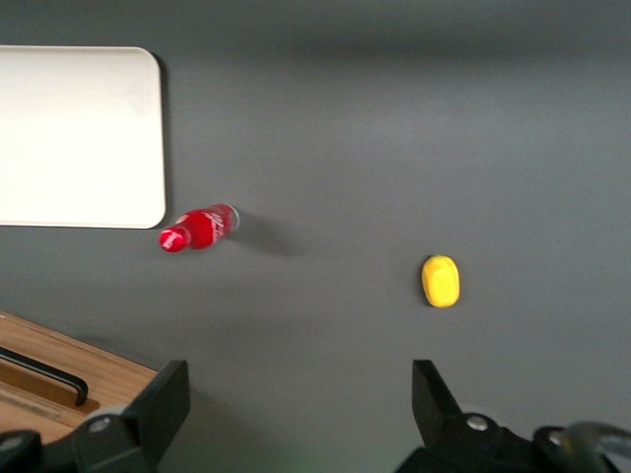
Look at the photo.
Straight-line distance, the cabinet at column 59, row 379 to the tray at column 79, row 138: 35.2 cm.
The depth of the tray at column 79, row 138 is 57.8 cm.
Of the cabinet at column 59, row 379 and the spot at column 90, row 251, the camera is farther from the spot at column 90, row 251.
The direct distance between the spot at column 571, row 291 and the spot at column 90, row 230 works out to 76.5 cm.
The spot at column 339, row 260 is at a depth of 59.4 cm.
